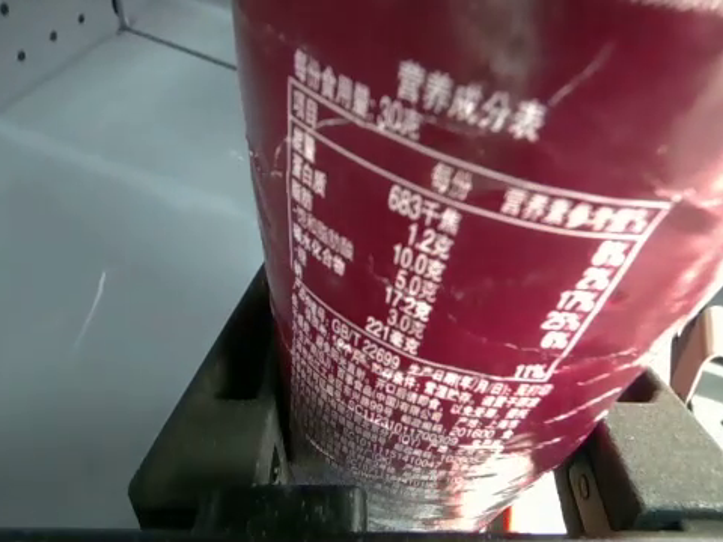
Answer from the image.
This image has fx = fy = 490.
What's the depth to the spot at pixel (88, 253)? 20.9 cm.
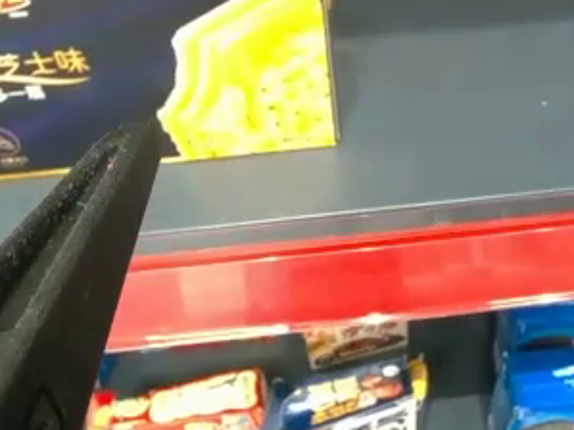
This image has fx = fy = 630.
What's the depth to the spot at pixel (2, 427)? 7.3 cm.
